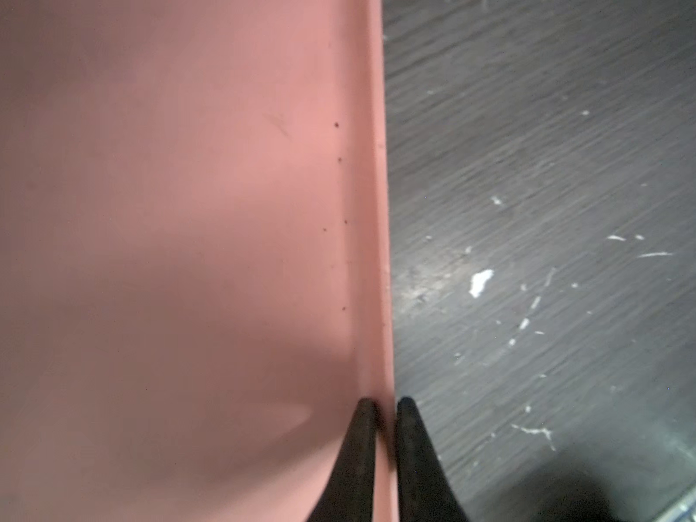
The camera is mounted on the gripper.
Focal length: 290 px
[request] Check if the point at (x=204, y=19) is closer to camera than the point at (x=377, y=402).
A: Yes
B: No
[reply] A
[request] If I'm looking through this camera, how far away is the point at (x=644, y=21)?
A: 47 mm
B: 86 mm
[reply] B
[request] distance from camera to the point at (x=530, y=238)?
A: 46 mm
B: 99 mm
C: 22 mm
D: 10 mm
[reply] B
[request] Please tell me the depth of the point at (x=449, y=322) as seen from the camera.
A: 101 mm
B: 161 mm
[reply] A
